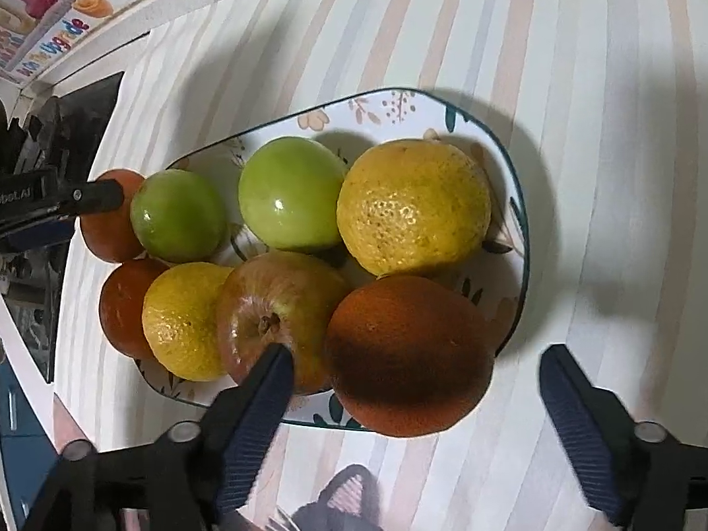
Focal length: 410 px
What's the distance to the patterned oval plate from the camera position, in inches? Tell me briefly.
The depth is 6.4 inches.

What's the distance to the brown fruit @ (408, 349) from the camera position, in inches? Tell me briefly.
The depth is 4.6 inches.

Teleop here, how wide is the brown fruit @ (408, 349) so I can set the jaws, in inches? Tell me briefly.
Maybe 2.0 inches.

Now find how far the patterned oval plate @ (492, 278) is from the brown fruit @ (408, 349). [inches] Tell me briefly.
My estimate is 2.3 inches.

